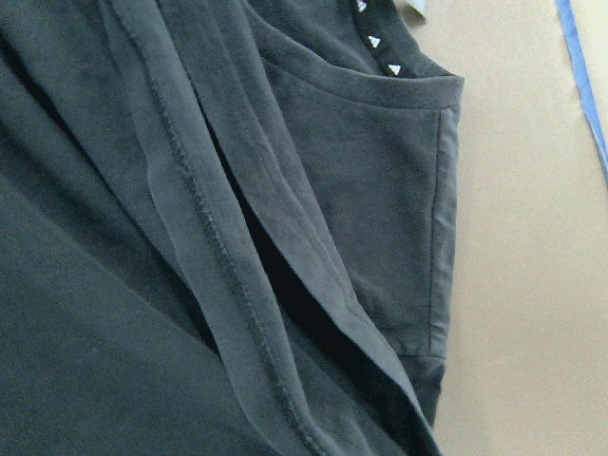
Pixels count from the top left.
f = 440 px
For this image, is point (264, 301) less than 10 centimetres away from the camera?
no
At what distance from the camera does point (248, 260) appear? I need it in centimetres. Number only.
17
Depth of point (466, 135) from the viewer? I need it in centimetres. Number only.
24
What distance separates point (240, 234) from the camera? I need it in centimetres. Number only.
17
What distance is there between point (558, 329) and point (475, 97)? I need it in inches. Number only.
5
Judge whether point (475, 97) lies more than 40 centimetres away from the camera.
no
